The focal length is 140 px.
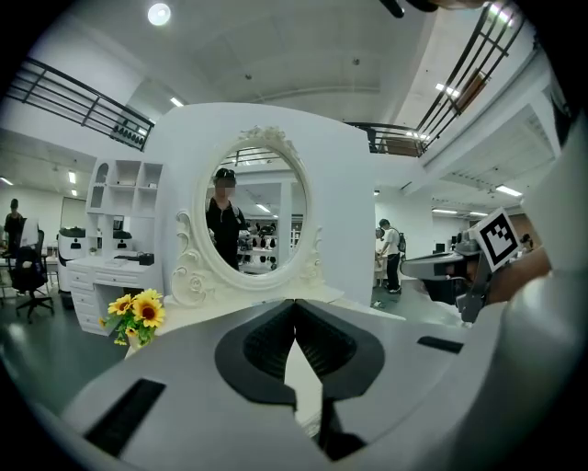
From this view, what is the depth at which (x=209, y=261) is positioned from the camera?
41.3cm

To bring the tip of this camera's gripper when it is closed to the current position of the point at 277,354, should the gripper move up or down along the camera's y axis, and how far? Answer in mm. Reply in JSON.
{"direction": "down", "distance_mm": 31}

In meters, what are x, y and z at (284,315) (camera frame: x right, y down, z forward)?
(-0.006, 0.060, 0.091)

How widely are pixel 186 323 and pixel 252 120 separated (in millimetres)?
1698

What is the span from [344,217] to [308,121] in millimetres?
922

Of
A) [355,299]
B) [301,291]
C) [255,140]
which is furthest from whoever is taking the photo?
[355,299]

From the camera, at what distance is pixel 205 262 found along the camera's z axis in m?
0.411

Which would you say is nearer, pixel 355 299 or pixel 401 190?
pixel 355 299

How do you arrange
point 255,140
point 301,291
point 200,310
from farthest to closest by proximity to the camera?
point 301,291 > point 255,140 > point 200,310

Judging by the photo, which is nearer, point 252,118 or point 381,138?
point 252,118

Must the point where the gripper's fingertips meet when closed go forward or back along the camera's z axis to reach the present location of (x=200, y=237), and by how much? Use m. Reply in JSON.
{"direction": "forward", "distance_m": 0.291}

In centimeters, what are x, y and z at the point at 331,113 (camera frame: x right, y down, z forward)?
(140.9, -437.4, 403.6)

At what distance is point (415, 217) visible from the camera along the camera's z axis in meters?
3.154

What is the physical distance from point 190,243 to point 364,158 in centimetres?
122.7

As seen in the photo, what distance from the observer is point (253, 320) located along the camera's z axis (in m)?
0.074

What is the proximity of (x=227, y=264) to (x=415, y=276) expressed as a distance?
1.659 feet

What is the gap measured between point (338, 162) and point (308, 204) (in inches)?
21.12

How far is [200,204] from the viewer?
40.2cm

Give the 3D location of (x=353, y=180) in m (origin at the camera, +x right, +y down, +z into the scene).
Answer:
(0.444, -0.385, 0.933)

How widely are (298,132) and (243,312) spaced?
4.310 feet

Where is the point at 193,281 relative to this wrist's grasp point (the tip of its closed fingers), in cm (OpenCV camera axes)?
(-32.6, 10.0, 26.8)

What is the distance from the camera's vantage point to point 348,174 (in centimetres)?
93.6

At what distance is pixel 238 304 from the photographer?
0.471 metres

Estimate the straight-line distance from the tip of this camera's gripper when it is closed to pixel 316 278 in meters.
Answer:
0.621

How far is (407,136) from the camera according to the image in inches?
92.54

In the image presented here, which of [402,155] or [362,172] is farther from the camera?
[402,155]

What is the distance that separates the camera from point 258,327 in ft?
0.221
